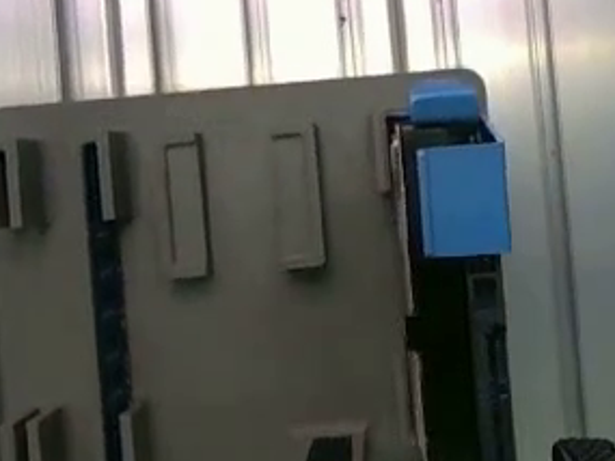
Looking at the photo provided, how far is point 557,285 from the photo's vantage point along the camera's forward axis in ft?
1.174

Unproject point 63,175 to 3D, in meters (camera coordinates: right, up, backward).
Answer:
(-0.099, 0.023, -0.362)

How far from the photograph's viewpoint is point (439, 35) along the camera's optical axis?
13.95 inches

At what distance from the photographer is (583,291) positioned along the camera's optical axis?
0.355 metres

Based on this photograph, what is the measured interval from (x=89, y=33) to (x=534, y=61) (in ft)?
0.620

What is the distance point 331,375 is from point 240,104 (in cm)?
11.7

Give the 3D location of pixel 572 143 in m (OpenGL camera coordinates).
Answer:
(0.112, 0.037, -0.351)

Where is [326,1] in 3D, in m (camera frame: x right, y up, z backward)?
(0.008, 0.097, -0.357)

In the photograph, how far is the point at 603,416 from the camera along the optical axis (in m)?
0.358

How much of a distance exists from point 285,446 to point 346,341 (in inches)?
1.98

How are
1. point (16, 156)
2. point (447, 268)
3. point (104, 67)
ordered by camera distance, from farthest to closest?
point (104, 67) → point (16, 156) → point (447, 268)

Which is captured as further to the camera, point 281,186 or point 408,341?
point 281,186

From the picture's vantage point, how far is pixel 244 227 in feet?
1.169

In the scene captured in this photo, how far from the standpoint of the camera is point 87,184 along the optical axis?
0.338 metres

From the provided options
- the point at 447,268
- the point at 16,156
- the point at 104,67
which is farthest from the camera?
the point at 104,67

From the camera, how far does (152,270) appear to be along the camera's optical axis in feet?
1.189

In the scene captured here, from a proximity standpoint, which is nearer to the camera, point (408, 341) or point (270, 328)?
point (408, 341)

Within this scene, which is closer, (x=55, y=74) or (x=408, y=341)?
(x=408, y=341)

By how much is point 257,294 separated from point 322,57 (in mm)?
102

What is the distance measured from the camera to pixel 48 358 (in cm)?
37.1

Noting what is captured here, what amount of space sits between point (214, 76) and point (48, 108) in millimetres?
69

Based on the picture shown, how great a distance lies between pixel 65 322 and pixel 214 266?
0.066 m

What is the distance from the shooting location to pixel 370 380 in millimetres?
357
